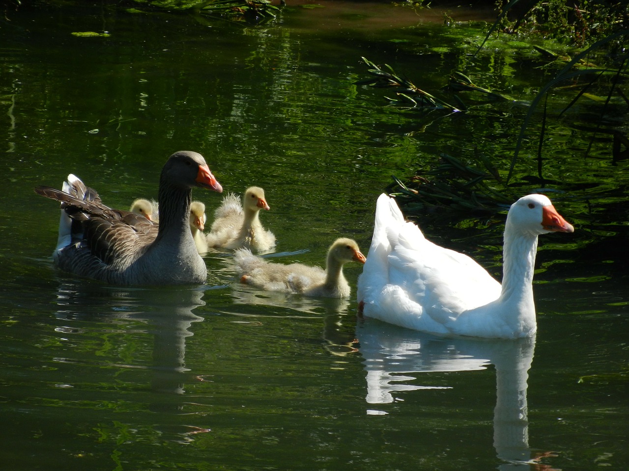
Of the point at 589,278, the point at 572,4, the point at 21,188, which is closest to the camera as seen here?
the point at 589,278

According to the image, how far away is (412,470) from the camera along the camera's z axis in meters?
8.38

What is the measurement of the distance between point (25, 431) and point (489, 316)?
4.75 meters

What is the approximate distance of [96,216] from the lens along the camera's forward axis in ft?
54.1

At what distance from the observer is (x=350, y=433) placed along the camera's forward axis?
29.8 ft

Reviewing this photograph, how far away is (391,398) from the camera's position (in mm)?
10055

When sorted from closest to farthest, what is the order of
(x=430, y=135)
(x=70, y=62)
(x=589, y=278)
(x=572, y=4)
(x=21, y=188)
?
(x=589, y=278)
(x=21, y=188)
(x=430, y=135)
(x=70, y=62)
(x=572, y=4)

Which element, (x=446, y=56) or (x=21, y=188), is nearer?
(x=21, y=188)

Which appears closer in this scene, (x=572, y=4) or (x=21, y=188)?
(x=21, y=188)

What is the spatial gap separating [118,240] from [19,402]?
661cm

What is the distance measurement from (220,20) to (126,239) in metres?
25.0

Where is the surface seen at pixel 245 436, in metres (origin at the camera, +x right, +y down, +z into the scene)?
(-0.37, 1.09, 8.89)

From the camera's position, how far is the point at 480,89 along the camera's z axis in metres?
18.7

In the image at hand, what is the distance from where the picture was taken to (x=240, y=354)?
37.6 ft

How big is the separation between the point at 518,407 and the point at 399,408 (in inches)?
30.7

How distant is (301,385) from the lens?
10.4 m

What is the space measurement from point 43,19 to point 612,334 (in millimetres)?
27018

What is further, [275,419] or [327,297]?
[327,297]

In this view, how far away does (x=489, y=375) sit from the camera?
36.7 ft

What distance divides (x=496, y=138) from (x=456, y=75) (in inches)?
132

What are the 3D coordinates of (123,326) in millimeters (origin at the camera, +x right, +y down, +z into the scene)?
(-1461, 697, 12617)

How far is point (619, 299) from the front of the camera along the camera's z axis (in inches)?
549

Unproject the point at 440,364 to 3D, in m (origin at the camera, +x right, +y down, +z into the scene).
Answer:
(0.87, 0.90, 11.47)
